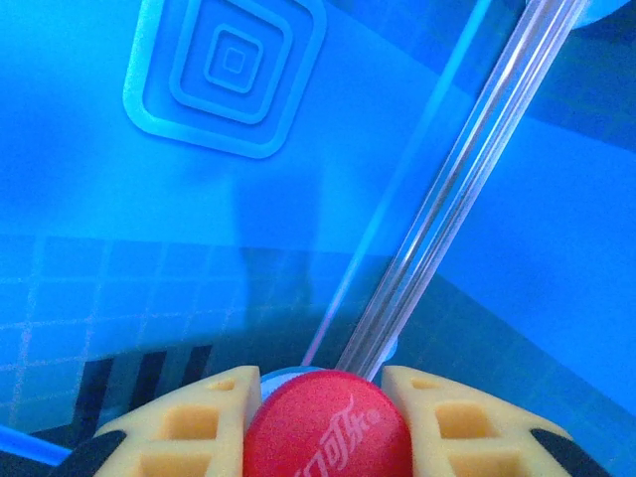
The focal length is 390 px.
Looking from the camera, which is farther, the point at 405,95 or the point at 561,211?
the point at 561,211

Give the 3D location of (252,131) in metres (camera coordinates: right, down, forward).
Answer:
(-0.047, -0.078, 0.274)

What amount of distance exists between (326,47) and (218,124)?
95 mm

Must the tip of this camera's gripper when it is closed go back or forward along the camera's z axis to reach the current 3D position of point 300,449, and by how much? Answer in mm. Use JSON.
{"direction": "back", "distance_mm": 20}

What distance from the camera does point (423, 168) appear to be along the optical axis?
407 millimetres

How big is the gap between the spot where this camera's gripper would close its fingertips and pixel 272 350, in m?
0.343

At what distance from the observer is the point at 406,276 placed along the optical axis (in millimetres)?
451

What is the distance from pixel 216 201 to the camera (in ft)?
0.939

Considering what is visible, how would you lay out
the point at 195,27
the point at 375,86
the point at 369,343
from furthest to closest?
the point at 369,343, the point at 375,86, the point at 195,27

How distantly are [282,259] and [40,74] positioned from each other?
22.2 centimetres

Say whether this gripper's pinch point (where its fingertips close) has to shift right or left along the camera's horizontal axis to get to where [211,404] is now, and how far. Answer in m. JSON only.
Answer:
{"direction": "left", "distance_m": 0.021}

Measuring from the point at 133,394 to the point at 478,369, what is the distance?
1.130 feet

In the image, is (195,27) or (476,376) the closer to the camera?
(195,27)

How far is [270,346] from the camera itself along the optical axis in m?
0.417

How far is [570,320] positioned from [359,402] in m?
0.361

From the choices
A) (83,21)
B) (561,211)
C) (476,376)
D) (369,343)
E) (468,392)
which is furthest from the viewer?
(369,343)

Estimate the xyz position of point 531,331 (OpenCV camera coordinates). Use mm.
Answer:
(209, 88, 381)

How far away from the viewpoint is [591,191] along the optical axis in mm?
347

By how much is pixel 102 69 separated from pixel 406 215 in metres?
0.319

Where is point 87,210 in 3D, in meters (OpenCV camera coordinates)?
(-0.142, -0.020, 0.236)

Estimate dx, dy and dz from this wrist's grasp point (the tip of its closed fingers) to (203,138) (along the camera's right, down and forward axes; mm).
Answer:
(-78, -103, 162)

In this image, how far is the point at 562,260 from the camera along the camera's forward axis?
36.2 cm

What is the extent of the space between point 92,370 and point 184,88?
0.733 ft

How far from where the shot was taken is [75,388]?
298mm

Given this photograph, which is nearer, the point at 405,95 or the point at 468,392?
the point at 468,392

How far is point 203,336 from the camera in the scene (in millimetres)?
350

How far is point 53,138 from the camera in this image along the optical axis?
207mm
